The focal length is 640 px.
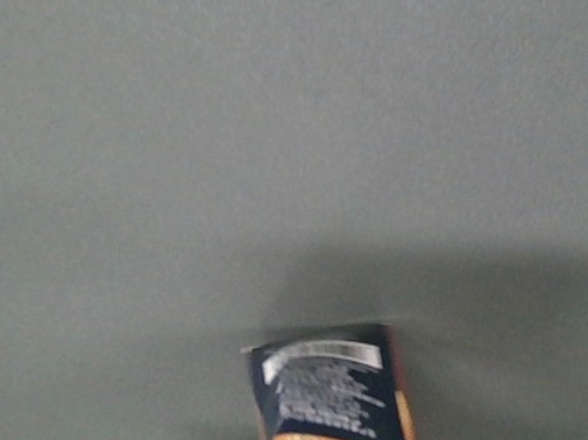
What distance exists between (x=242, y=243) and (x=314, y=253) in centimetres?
2.0

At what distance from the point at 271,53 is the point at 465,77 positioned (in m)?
0.050

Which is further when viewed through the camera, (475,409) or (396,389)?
(475,409)

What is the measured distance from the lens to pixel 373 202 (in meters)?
0.173

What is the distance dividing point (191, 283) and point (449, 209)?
0.076m

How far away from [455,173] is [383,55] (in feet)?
0.118

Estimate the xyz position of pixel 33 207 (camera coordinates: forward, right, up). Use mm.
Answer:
(188, -71, 3)

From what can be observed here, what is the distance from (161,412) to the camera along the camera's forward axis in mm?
200

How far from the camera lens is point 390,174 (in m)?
0.170

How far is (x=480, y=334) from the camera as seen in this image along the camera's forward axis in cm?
17.8

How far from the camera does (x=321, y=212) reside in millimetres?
176

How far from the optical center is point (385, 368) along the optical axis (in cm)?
14.1

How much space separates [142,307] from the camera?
19.2cm

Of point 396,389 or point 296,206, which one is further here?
point 296,206

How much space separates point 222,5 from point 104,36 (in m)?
0.031

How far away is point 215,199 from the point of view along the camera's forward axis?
0.588ft

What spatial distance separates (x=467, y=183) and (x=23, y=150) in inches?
4.69

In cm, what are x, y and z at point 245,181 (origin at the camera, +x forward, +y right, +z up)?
(17.7, -1.2, 1.0)

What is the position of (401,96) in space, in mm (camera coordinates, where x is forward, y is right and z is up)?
(164, 28, 32)

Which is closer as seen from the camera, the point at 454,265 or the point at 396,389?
the point at 396,389

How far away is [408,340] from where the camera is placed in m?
0.182
